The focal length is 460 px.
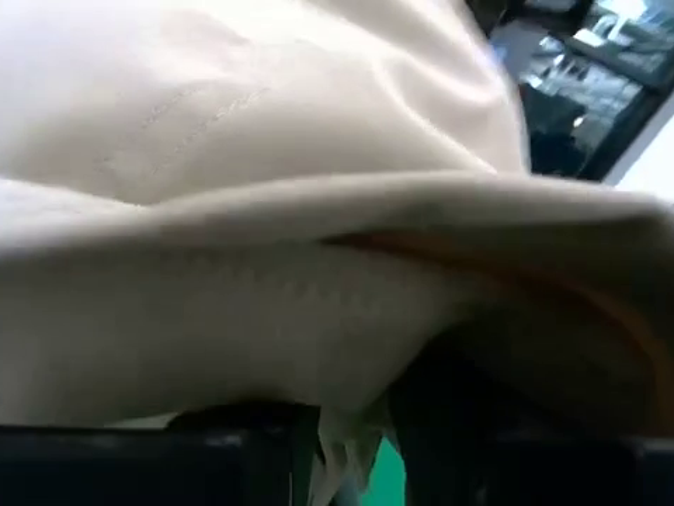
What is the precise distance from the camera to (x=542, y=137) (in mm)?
3153

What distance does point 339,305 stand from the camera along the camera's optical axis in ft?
0.206

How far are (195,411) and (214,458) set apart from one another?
2.9cm

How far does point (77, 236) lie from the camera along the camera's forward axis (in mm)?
48

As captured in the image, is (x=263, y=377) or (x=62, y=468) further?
(x=263, y=377)

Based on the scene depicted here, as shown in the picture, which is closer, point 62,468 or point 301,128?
point 62,468

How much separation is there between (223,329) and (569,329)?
0.048 meters

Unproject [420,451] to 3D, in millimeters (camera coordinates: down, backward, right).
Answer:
(34, -79, 14)

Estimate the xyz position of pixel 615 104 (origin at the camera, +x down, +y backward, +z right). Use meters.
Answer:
(-0.900, -2.900, 1.686)

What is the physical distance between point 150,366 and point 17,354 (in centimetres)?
1.6

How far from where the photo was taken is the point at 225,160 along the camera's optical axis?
0.059 meters

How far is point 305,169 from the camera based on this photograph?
0.203ft

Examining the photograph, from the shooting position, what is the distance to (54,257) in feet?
0.159

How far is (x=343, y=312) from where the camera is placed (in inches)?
2.49

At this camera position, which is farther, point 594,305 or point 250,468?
point 594,305

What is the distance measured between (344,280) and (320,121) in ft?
0.072

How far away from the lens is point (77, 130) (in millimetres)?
58

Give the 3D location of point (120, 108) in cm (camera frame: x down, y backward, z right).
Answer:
(-1.9, -5.9, -2.9)

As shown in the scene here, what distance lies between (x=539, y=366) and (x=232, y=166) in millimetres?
54

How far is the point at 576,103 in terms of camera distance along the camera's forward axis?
3.034m

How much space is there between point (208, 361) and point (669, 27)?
139.30 inches
